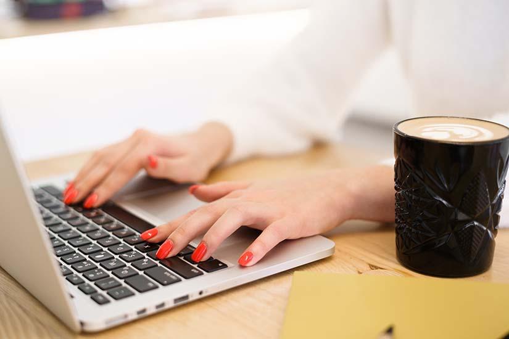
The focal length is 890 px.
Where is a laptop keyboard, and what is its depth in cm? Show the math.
Location: (111, 251)
Edge pixels: (42, 219), (226, 267)
Apparent size = √((226 − 42)² + (267 − 219)²) = 190 px
True size ≈ 14.5 cm
Distance = focal length × true size / apparent size = 890 × 14.5 / 190 = 67.9 cm
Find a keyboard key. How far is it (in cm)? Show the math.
Location: (181, 267)
Edge pixels: (161, 260), (200, 275)
Apparent size = √((200 − 161)² + (275 − 260)²) = 42 px
True size ≈ 3.1 cm
Distance = focal length × true size / apparent size = 890 × 3.1 / 42 = 65.7 cm
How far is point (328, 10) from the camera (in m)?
1.031
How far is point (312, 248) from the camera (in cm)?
69.2
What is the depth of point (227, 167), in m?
0.986
